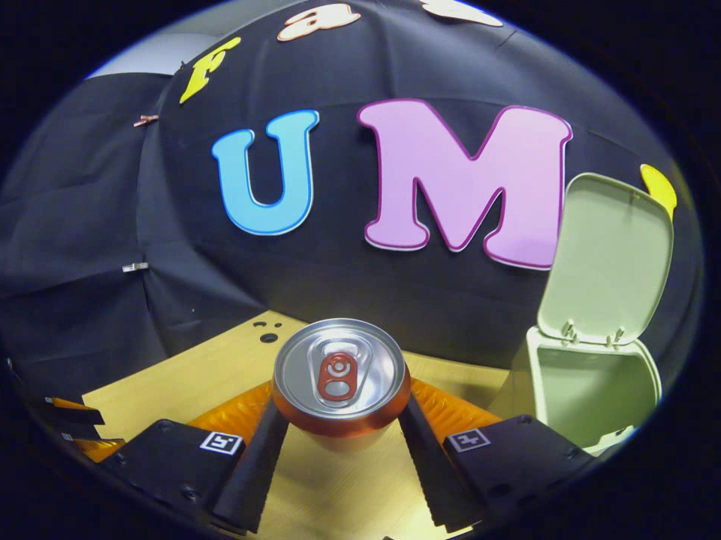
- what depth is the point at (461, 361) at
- approximately 52 centimeters
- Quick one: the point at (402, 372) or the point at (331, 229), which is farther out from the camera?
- the point at (331, 229)
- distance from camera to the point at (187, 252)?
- approximately 60 centimeters
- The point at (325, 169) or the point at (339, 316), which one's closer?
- the point at (325, 169)
